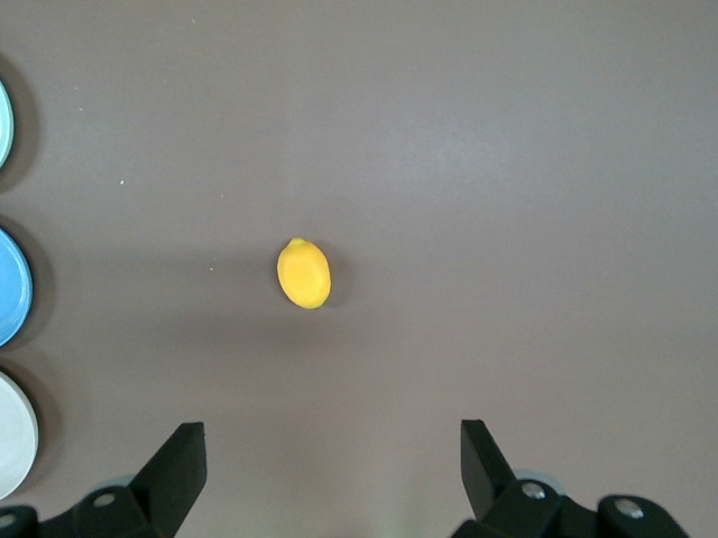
What's the forward offset of the lemon from the fingertips along the tool axis, in meters? Answer in JSON.
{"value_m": 0.365}
Quick one: lateral offset from the jaws to the lemon, in meters? Answer in JSON. Positive means right.
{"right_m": -0.056}
Along the tool's up/down axis, how far is the lemon from the gripper's pointing line, in meters? Answer in JSON. Positive means down.
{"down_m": -0.023}
